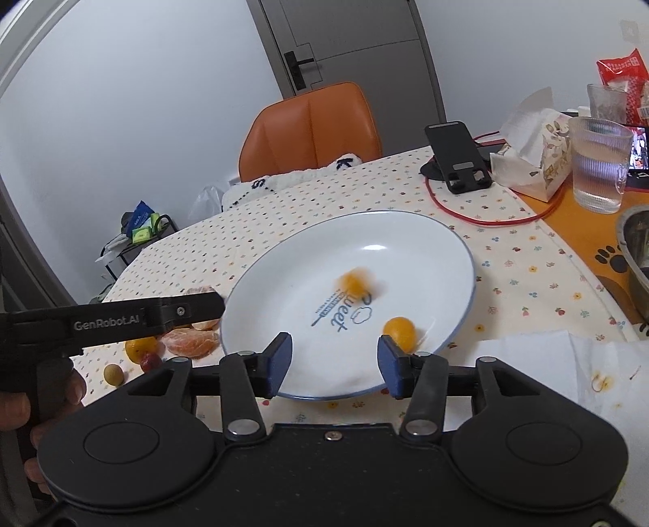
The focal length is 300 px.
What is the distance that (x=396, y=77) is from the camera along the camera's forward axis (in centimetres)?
145.6

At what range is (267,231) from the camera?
1.450 feet

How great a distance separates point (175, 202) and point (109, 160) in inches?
24.10

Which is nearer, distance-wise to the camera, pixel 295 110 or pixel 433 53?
pixel 295 110

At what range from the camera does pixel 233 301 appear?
10.19 inches

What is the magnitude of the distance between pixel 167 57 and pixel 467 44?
5.292 feet

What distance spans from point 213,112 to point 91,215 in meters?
1.299

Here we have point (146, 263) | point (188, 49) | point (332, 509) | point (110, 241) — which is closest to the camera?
point (332, 509)

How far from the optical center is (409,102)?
154.9cm

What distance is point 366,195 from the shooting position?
434 millimetres

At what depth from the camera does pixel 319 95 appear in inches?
31.12

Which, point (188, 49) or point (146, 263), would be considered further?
point (188, 49)

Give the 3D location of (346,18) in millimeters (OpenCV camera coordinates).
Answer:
(67, -1367, 1239)

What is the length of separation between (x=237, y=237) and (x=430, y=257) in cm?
32.0

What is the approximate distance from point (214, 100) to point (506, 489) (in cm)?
189.9

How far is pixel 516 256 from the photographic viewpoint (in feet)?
0.788

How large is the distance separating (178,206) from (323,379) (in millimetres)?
1993

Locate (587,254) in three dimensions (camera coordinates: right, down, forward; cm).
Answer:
(24.0, -1.2, 21.2)

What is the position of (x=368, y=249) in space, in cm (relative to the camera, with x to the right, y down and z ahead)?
(3.4, -1.8, 29.9)

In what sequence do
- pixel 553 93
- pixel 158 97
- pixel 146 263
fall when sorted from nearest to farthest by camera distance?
pixel 146 263 < pixel 553 93 < pixel 158 97

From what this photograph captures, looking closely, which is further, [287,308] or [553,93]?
[553,93]

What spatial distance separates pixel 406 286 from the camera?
249 millimetres

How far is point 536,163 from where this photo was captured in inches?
10.62
